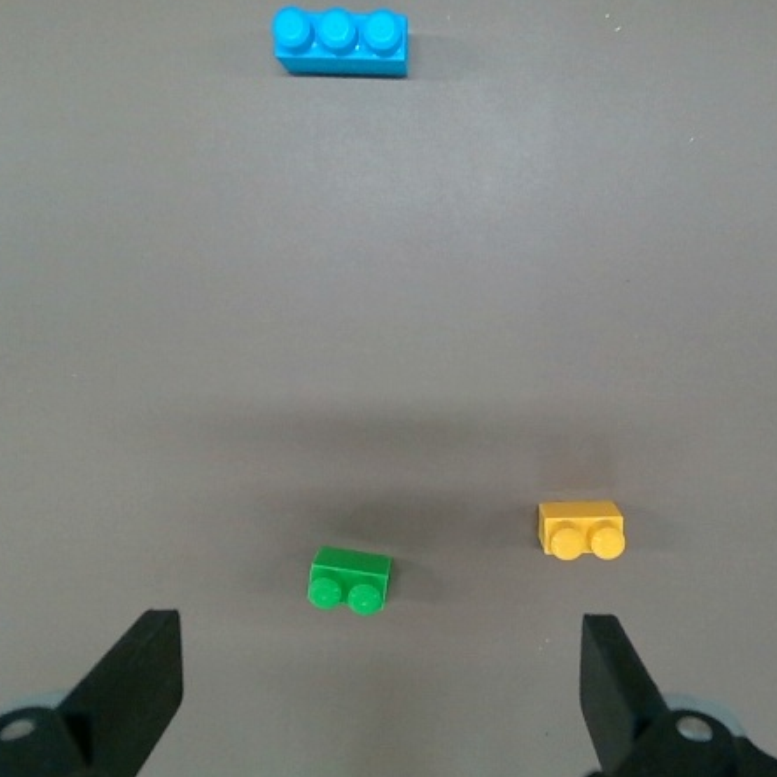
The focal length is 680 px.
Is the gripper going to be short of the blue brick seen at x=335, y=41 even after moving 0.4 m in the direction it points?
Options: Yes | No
No
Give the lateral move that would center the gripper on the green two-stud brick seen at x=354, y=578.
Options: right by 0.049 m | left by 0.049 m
left by 0.049 m
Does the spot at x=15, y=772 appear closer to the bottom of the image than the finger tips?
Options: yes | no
yes
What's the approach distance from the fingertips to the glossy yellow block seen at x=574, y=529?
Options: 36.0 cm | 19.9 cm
36.0 cm
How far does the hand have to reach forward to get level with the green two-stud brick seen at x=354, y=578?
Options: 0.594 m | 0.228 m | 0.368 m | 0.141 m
0.368 m
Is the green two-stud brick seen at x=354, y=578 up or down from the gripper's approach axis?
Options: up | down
down
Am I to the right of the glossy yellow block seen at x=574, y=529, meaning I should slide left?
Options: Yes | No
No
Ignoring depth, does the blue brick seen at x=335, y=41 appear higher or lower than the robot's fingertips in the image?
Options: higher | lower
higher
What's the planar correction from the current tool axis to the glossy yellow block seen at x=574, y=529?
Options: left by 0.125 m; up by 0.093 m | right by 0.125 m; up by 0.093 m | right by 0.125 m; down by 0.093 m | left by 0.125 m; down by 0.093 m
right by 0.125 m; down by 0.093 m
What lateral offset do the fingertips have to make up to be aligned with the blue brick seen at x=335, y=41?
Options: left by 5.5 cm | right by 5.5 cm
left by 5.5 cm
